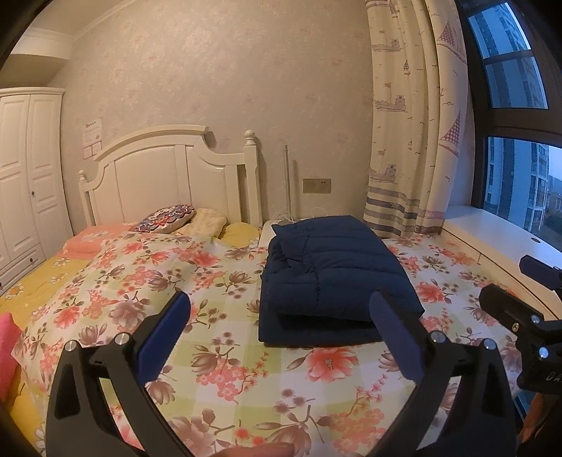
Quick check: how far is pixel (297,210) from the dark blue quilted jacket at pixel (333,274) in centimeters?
108.7
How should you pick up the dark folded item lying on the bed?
Slide your fingers under its folded edges and lift it slowly from beneath so that it stays folded.
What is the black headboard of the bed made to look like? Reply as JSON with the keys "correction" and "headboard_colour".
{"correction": "The headboard is not black.", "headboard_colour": "white or cream"}
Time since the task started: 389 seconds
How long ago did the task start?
389 seconds ago
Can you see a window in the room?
Yes, there is a window on the right side of the view.
